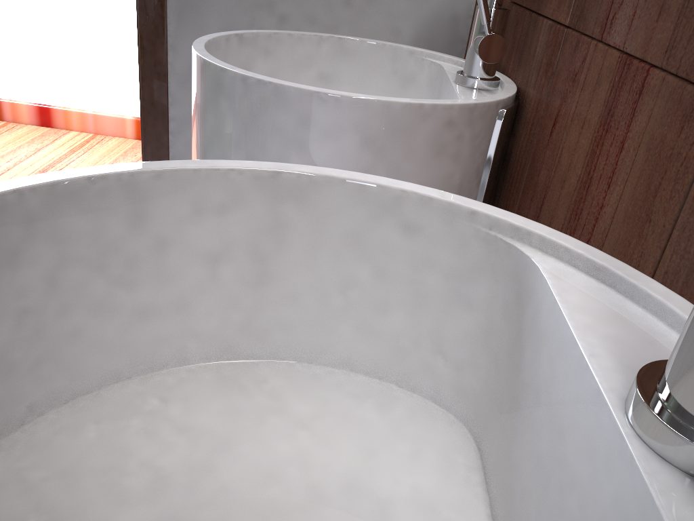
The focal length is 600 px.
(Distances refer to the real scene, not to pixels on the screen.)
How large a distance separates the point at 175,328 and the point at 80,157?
8.32 feet

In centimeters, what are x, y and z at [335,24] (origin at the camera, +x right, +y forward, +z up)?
(-2, 120, 47)

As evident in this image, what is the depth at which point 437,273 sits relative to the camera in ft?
1.32

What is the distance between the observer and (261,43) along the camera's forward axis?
896mm

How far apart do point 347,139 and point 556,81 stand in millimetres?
220

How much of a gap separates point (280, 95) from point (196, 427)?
14.0 inches

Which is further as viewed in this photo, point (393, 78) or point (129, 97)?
point (129, 97)

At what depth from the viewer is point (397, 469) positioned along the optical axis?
38 centimetres

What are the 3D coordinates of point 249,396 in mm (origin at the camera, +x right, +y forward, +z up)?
(-69, 424, -96)

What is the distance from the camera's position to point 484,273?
1.25ft

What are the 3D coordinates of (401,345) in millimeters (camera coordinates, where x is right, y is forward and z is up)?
(40, 437, -62)

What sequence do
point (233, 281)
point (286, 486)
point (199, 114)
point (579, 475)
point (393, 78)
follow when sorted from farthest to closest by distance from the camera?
point (393, 78) > point (199, 114) > point (233, 281) > point (286, 486) > point (579, 475)

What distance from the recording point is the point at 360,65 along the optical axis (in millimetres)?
969

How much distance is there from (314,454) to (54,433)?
0.16 meters

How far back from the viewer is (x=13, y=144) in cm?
271

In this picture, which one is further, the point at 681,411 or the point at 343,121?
the point at 343,121

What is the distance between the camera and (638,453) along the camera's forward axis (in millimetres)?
214

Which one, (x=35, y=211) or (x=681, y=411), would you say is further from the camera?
(x=35, y=211)

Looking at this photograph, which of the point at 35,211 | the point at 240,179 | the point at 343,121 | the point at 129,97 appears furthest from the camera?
the point at 129,97

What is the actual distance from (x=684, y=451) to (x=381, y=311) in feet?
0.80

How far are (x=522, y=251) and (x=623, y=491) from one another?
0.16 metres

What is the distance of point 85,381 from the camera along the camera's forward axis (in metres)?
0.40

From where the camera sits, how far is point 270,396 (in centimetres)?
43
